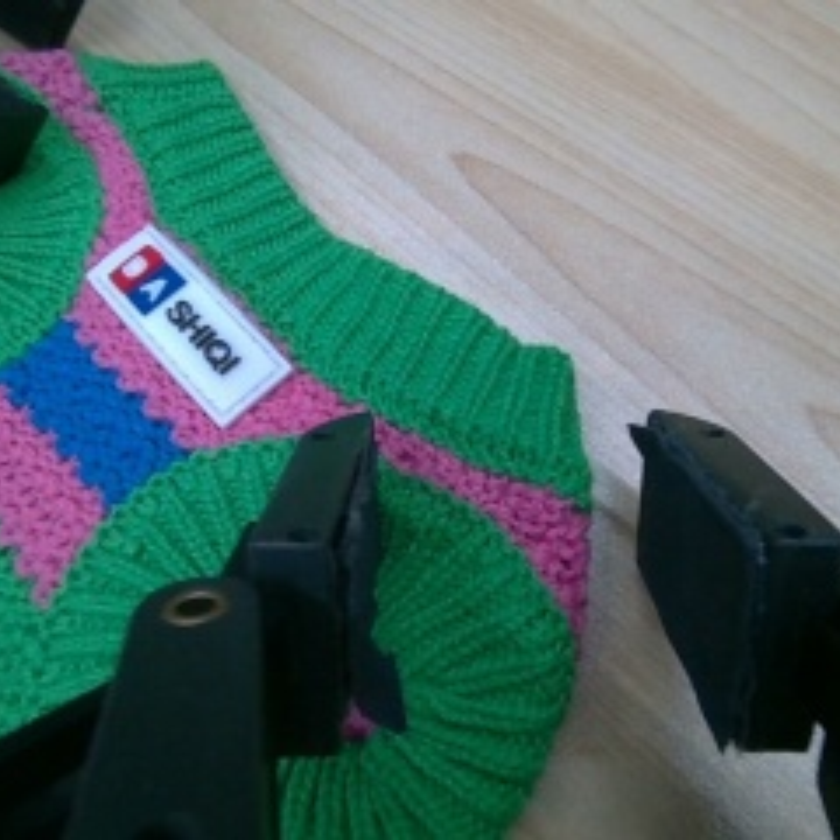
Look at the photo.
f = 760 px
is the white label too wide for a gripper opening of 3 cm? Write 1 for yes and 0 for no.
0

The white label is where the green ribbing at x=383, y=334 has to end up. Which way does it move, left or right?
left

